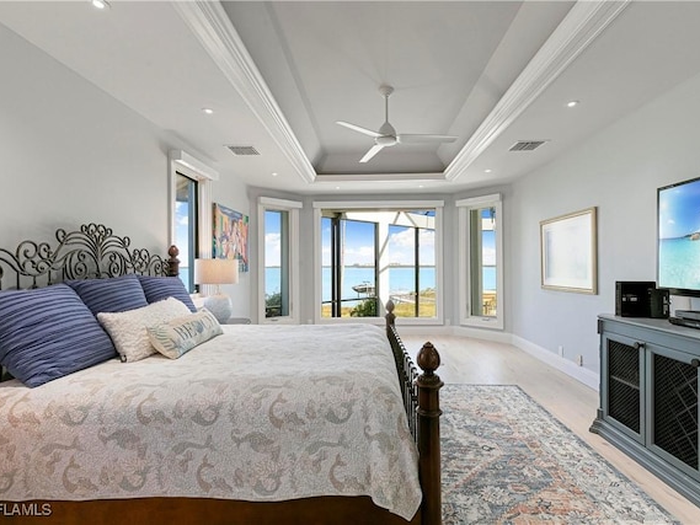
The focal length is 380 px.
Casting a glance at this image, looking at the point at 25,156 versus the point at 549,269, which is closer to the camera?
the point at 25,156

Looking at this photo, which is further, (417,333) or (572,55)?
(417,333)

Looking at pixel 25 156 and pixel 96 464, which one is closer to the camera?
pixel 96 464

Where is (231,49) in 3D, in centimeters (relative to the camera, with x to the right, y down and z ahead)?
(-72, -130, 236)

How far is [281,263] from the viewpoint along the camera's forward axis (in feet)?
21.5

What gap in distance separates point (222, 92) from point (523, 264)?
4518 mm

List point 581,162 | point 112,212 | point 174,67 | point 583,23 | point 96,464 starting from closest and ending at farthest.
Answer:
point 96,464, point 583,23, point 174,67, point 112,212, point 581,162

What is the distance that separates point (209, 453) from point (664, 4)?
9.36ft

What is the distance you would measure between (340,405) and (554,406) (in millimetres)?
2668

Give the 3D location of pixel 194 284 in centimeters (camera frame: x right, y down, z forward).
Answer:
(-171, 25, 430)

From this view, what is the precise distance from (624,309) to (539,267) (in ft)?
7.73

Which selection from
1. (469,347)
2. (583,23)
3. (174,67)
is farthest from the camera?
(469,347)

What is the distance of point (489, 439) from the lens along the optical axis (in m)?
2.65

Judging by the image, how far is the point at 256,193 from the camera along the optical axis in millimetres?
6095

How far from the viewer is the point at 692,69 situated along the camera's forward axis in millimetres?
2448

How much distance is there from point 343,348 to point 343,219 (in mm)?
5063

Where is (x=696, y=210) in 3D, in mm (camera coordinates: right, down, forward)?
(2163, -322, 2332)

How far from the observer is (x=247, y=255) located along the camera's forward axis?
19.0 feet

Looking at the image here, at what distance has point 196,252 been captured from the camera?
4.45 metres

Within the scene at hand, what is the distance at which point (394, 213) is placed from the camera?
6.97 meters

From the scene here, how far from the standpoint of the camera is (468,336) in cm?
633

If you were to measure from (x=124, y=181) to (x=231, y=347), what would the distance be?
5.72ft

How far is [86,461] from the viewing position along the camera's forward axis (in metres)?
1.44
